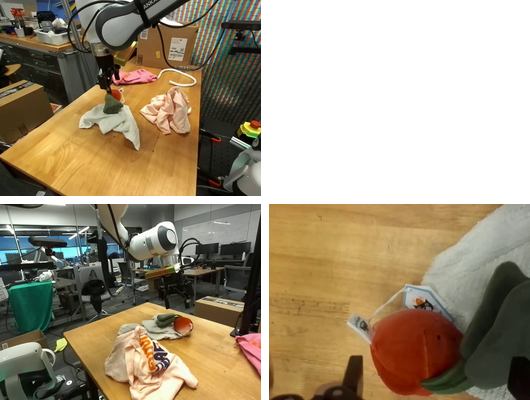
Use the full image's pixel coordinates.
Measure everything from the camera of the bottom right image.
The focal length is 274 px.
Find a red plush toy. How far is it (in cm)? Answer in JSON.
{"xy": [414, 348], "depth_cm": 19.3}
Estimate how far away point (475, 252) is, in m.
0.230
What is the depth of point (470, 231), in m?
0.230
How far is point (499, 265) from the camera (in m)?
0.197
